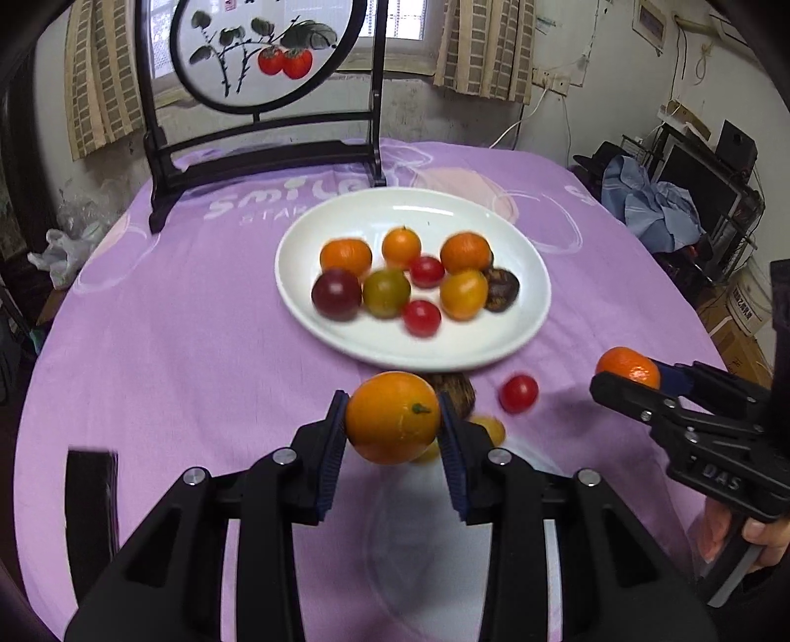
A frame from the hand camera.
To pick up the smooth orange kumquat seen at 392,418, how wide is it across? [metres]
Approximately 0.034 m.

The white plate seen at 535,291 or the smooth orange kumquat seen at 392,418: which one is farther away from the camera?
That's the white plate.

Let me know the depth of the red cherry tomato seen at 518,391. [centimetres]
I'd estimate 19.5 cm.

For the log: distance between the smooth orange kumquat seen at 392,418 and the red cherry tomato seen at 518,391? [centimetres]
It's about 13.4 cm.

